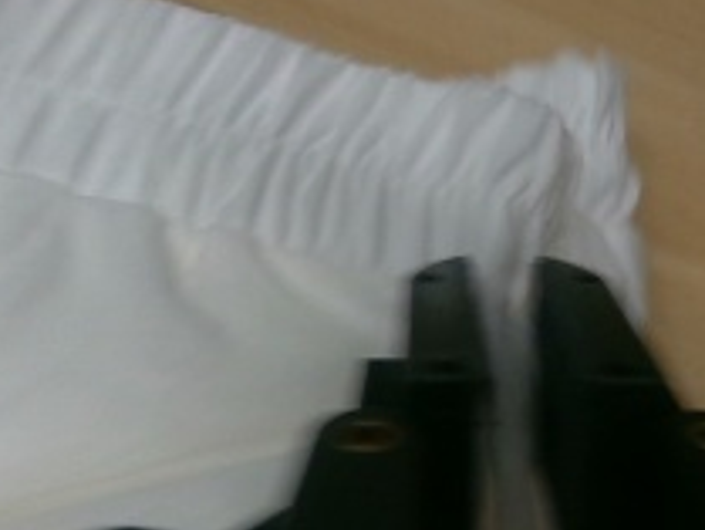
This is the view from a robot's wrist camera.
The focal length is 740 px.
1. Less than 10 cm between the lens and the spot at (352,177)?
no
2. Less than 13 cm between the lens and the spot at (59,35)?
no
3. Less than 22 cm between the lens and the spot at (38,241)?
yes
4. Less than 40 cm between the lens and the spot at (62,197)?
yes
5. Less than 20 cm between the lens and the spot at (581,366)?
yes
6. Less than 20 cm between the lens and the spot at (328,265)?
yes
7. I'd like to know the distance between the spot at (352,177) and the spot at (392,86).
roughly 2.7 cm
8. how far away is the spot at (392,86) from the camera in this shot
roughly 18.3 cm
